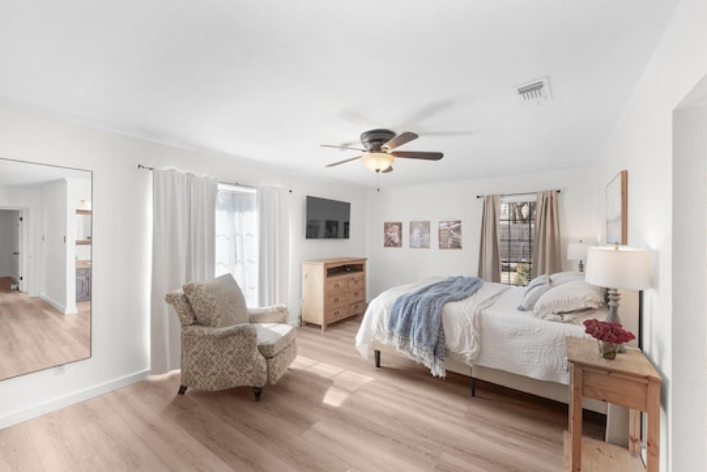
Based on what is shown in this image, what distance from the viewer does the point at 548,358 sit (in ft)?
8.14

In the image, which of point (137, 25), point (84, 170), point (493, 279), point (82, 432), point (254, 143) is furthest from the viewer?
point (493, 279)

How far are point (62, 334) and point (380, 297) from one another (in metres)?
2.83

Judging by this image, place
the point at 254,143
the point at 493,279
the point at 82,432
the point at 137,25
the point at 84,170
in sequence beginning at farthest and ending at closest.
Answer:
the point at 493,279
the point at 254,143
the point at 84,170
the point at 82,432
the point at 137,25

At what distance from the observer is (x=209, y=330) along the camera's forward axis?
2.65 meters

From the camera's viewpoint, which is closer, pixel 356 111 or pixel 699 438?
pixel 699 438

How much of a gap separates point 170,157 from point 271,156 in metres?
1.08

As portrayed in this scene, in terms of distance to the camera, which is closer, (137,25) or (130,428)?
(137,25)

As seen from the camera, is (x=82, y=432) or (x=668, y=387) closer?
(x=668, y=387)

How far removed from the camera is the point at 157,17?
4.67ft

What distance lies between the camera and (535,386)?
261 centimetres

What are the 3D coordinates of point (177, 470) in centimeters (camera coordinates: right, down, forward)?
(-106, 139, 186)

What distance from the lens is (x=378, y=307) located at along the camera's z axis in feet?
10.8

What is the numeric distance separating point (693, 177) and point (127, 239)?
398cm

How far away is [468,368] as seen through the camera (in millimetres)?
2927

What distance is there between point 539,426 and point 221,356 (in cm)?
251

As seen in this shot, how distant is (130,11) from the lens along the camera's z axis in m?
1.38

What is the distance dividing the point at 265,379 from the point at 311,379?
1.73ft

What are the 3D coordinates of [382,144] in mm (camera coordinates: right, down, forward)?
(241, -790, 2776)

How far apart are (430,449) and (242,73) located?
267cm

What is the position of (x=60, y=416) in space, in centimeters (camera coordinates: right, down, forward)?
(-227, 140, 239)

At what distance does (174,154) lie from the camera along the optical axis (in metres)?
3.28

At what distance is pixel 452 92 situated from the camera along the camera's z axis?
7.25 feet
